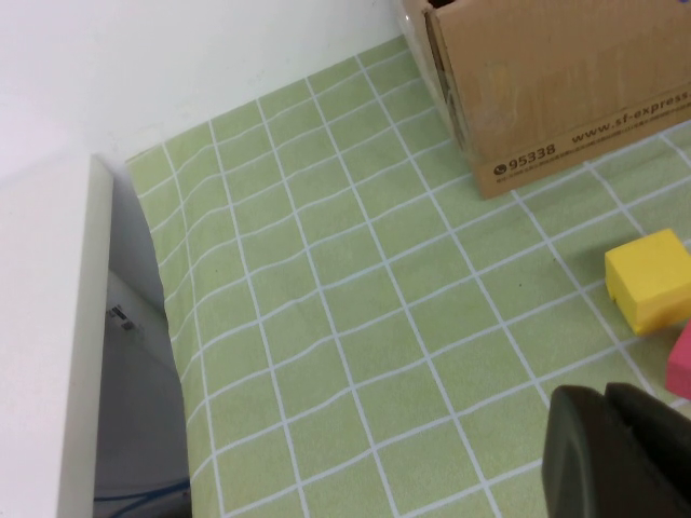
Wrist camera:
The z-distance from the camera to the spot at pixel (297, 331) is 43.4 cm.
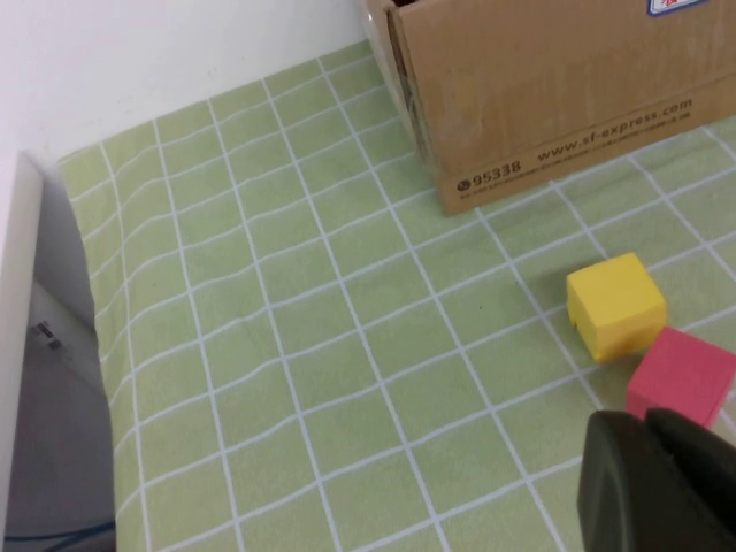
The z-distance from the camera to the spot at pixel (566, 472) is 33.7 cm.
